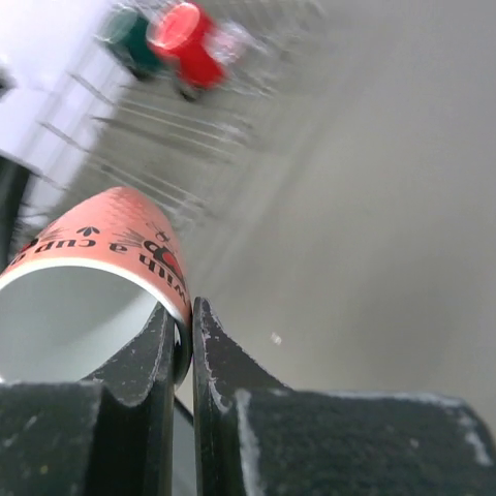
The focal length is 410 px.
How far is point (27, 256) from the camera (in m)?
0.126
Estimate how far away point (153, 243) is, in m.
0.143
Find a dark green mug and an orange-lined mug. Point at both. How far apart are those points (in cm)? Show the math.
Dark green mug: at (121, 35), depth ≈ 64.4 cm
Orange-lined mug: at (83, 288), depth ≈ 17.3 cm
Offset in the image plane ≈ 36.9 cm
Depth offset = 64.4 - 17.3 = 47.1 cm
Total distance = √(offset in the image plane² + depth offset²) = √(36.9² + 47.1²) = 59.8 cm
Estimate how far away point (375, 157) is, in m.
0.404
